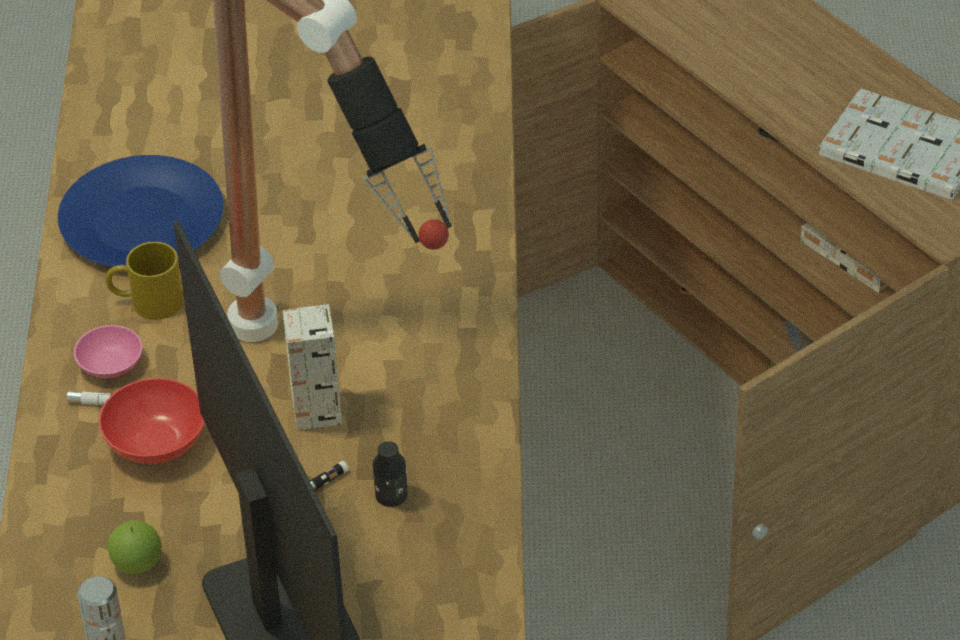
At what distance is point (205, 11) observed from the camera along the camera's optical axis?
4.99 meters

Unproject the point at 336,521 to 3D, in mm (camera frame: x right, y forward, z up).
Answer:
(-206, 4165, -289)

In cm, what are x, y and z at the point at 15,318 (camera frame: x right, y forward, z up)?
(-89.8, 560.5, 0.3)

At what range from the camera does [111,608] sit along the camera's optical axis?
3915 mm

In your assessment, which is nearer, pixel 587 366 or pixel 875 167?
pixel 875 167

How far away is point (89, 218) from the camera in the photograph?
462.2 centimetres

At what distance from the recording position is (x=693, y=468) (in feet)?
17.33

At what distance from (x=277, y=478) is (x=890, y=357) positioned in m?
1.38

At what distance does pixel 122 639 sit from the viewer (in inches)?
156.51

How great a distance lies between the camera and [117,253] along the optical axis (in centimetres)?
456.1

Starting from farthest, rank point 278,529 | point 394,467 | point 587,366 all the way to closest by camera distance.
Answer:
1. point 587,366
2. point 394,467
3. point 278,529

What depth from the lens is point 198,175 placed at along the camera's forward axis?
4668 millimetres

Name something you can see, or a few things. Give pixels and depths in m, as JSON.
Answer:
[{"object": "mug", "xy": [151, 280], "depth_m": 4.405}, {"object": "bowl", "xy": [108, 351], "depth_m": 4.414}]

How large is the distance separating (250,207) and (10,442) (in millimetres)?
1310

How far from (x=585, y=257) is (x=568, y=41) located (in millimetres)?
557

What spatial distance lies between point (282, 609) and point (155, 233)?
811 mm

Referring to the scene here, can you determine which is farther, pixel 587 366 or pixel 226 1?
pixel 587 366

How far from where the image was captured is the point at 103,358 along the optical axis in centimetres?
440.4
